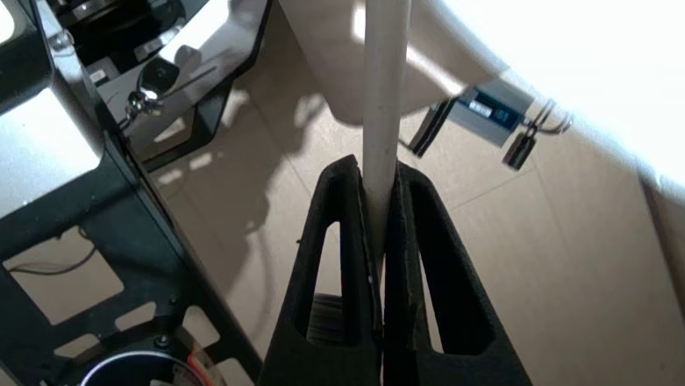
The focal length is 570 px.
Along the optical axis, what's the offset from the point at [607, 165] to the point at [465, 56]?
My estimate is -35.7in.
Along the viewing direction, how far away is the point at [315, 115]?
It's about 41.1in away.
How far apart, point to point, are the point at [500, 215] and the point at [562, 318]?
My estimate is 12.4in.
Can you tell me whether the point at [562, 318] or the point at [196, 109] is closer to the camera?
Should be the point at [196, 109].
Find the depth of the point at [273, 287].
46.8in from the camera.
